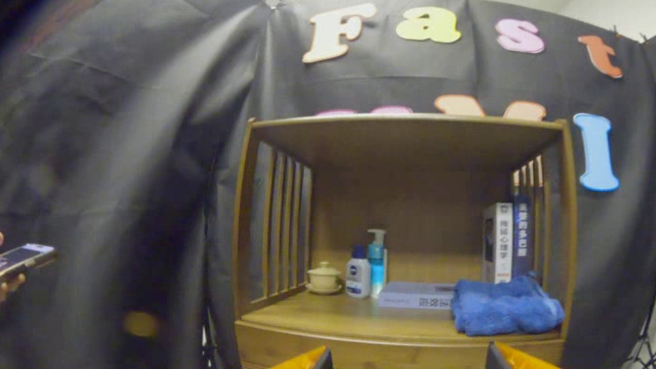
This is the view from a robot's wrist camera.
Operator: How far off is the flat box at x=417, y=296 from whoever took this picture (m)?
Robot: The picture puts the flat box at x=417, y=296 at a depth of 0.556 meters.
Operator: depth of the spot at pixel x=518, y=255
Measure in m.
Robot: The spot at pixel x=518, y=255 appears at a camera distance of 0.502 meters.
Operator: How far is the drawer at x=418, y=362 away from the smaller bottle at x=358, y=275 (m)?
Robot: The direct distance between the drawer at x=418, y=362 and the smaller bottle at x=358, y=275 works out to 0.330 meters.
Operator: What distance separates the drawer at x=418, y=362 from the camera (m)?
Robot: The drawer at x=418, y=362 sits 0.351 meters from the camera.
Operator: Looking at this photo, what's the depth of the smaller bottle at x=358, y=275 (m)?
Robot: The scene depth at the smaller bottle at x=358, y=275 is 0.674 meters.
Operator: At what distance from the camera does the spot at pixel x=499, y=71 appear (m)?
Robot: The distance between the lens and the spot at pixel x=499, y=71 is 0.856 meters.
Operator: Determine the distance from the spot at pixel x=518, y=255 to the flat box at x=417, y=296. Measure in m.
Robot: As the crow flies, the spot at pixel x=518, y=255 to the flat box at x=417, y=296 is 0.231 meters.
